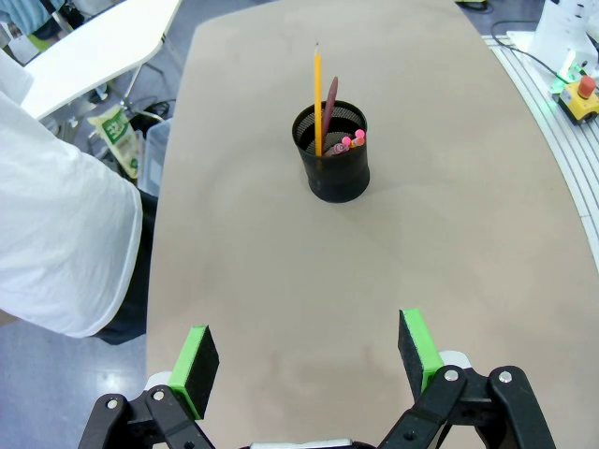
Which would the camera see as farther away: point [435, 361] or point [439, 296]? point [439, 296]
Which would the camera see as farther away: point [389, 105] or point [49, 428]? point [49, 428]
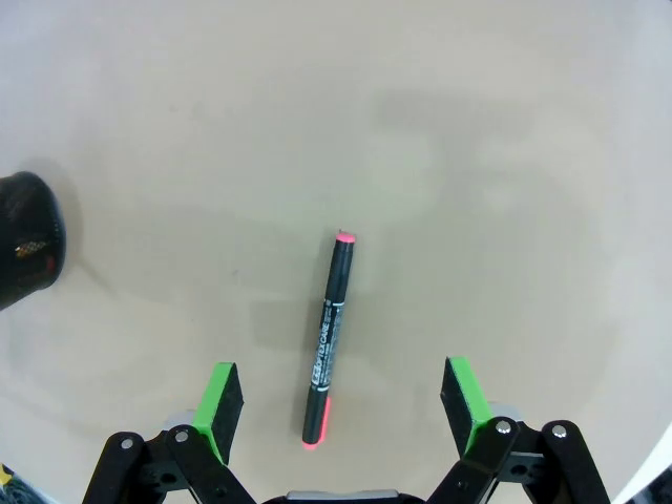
Which would the camera see as farther away: point [389, 190] or point [63, 411]? point [63, 411]
